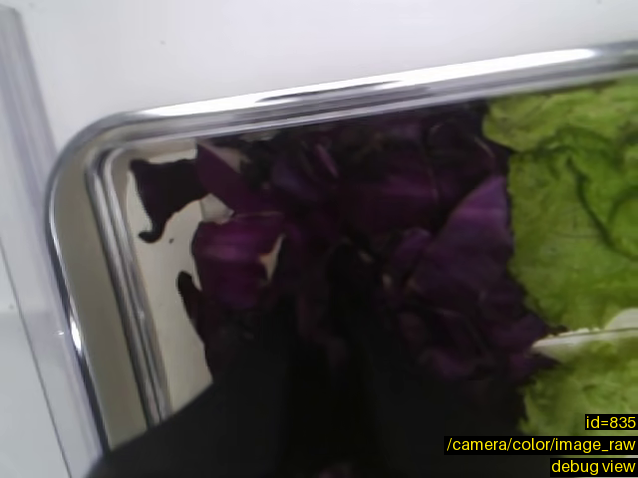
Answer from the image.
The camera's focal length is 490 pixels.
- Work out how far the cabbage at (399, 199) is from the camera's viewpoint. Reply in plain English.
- Estimated at 12.2 cm.
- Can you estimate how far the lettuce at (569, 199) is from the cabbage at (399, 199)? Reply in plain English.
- Best guess: 4.6 cm.
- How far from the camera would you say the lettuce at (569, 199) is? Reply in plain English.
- Maybe 12.8 cm.
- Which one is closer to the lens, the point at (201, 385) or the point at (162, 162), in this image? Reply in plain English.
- The point at (162, 162), it seems.
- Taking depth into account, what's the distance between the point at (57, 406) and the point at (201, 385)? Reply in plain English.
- Estimated: 5.3 cm.
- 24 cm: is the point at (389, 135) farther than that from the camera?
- no
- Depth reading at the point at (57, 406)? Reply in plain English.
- Approximately 17.3 cm.
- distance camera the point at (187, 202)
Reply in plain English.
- It's 13.7 cm away.
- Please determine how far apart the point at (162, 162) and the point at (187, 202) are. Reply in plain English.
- That's roughly 1.6 cm.
